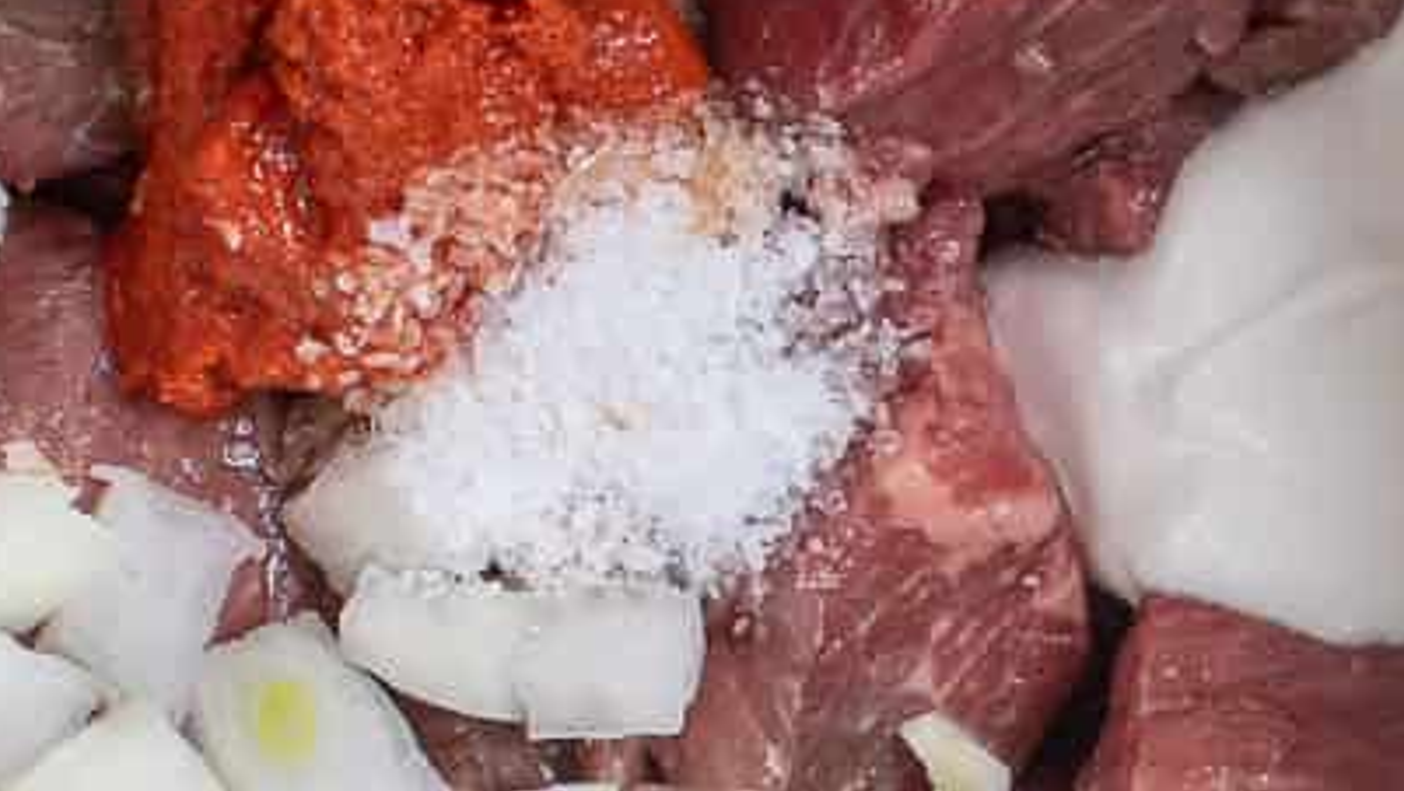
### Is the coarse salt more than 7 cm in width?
No

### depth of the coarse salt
40.3 cm

